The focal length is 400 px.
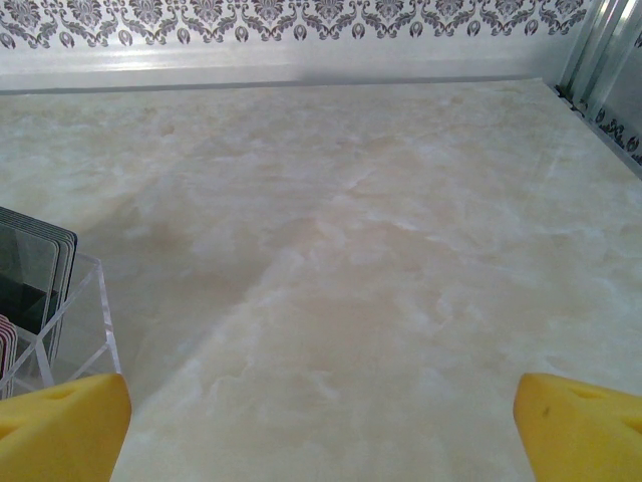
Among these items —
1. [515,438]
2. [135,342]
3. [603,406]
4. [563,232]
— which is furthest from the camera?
[563,232]

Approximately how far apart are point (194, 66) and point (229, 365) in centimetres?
34.9

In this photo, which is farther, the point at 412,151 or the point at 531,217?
the point at 412,151

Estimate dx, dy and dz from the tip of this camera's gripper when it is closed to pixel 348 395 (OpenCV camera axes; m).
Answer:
(0.012, 0.033, 0.085)

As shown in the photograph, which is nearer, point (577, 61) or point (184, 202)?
point (184, 202)

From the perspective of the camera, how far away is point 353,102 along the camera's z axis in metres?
0.378

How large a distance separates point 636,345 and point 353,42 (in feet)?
1.179

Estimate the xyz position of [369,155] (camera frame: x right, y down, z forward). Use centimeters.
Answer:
(3.9, -7.2, 31.5)

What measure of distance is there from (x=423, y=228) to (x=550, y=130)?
0.182m

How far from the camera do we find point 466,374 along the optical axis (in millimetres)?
185

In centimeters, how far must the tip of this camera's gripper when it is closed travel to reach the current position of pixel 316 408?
8.9

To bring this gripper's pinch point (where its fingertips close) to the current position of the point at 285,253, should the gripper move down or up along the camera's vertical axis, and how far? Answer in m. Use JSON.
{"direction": "up", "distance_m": 0.030}

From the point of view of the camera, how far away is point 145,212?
270 mm

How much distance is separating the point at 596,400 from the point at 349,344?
0.129 metres

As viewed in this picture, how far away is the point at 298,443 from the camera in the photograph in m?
0.164

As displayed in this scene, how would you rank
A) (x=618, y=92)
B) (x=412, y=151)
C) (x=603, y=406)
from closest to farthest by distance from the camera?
(x=603, y=406) → (x=412, y=151) → (x=618, y=92)

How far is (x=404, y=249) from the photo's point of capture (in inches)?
9.53

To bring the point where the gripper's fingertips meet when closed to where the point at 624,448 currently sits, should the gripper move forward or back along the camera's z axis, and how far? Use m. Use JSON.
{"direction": "back", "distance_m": 0.031}

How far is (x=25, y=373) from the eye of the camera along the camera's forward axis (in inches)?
5.53

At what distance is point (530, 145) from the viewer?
324 mm

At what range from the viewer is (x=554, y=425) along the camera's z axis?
0.080 meters

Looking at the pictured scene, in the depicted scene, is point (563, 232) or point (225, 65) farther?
point (225, 65)

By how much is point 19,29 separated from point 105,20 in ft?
0.287

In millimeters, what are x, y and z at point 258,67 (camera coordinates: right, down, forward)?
(-68, -190, 422)

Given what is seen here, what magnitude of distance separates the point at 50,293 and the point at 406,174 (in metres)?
0.235

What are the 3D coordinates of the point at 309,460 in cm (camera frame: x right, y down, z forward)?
(-0.5, 8.7, 16.0)

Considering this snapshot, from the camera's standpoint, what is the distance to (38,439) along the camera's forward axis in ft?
0.214
